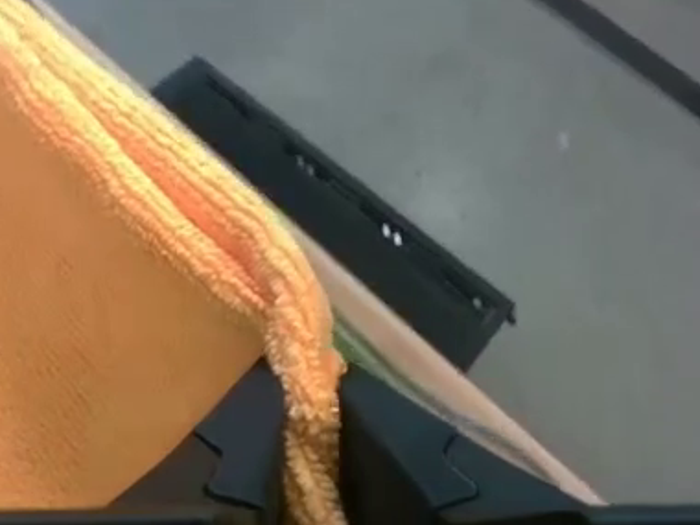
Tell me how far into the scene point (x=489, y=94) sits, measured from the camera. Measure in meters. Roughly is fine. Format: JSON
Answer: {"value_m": 1.32}
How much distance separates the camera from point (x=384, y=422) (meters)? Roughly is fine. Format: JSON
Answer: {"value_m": 0.08}
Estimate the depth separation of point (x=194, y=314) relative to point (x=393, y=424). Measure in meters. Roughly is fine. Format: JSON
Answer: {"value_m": 0.04}
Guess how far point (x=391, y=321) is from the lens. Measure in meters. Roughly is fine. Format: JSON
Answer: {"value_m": 0.25}
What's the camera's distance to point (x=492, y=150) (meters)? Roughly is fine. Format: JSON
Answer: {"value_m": 1.28}
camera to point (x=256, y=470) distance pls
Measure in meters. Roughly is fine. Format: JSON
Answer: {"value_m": 0.06}
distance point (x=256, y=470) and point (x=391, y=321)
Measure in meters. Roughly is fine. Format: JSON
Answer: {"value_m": 0.18}
